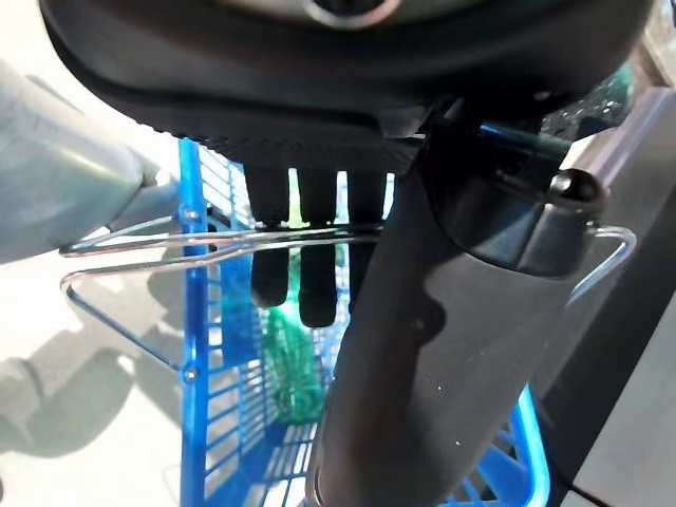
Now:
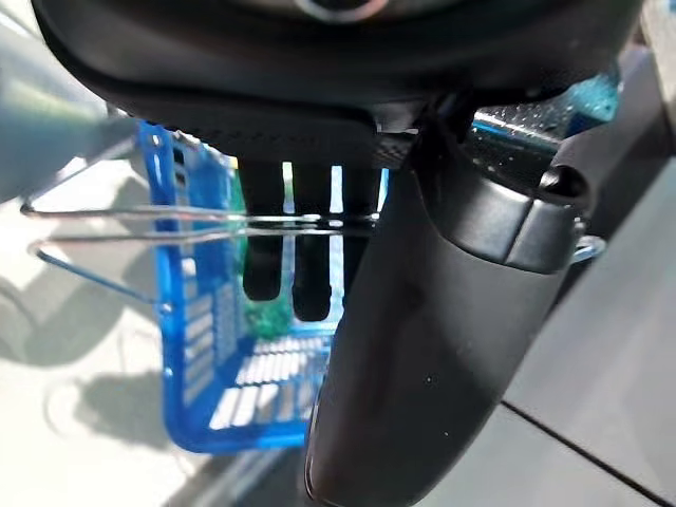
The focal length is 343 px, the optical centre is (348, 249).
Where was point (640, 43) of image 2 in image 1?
[661, 85]
